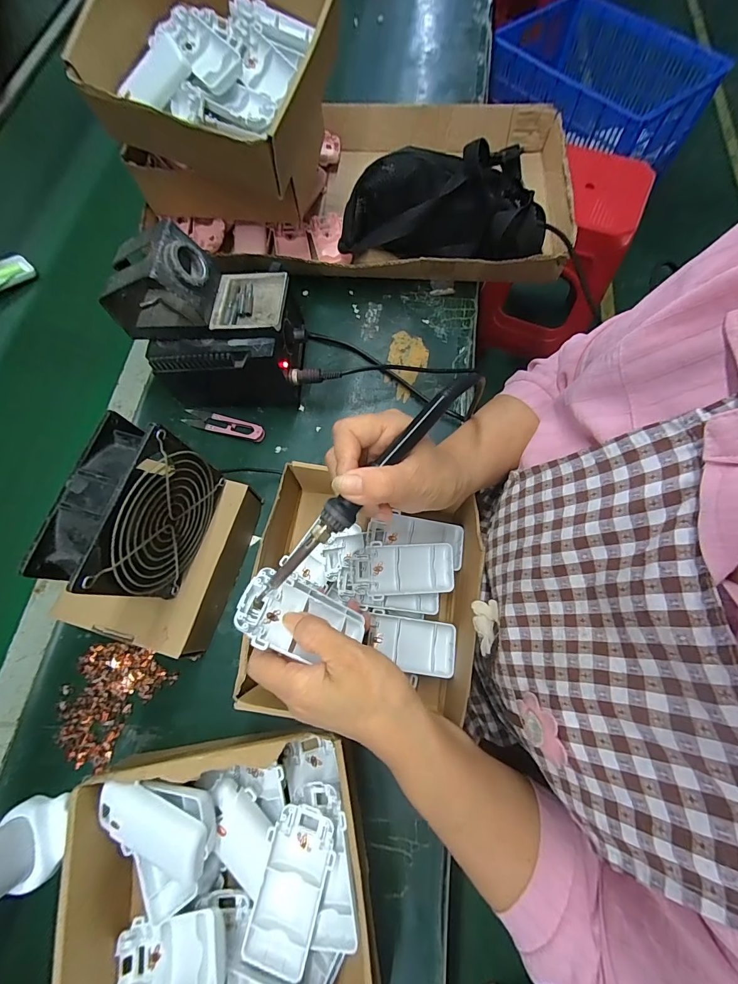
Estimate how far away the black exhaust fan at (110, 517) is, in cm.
30.0
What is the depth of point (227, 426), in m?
0.448
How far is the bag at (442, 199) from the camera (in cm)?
48.2
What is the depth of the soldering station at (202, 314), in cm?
40.7
